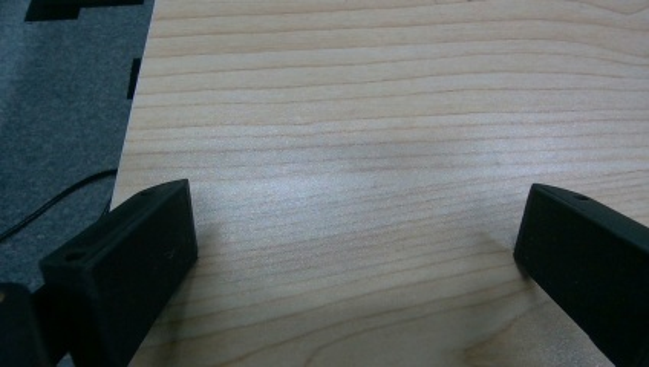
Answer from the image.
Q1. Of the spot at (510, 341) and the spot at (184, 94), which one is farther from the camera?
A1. The spot at (184, 94).

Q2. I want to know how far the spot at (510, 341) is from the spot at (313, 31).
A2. Roughly 0.129 m.

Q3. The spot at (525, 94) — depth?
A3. Roughly 0.123 m.

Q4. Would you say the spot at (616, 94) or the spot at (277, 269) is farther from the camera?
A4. The spot at (616, 94).

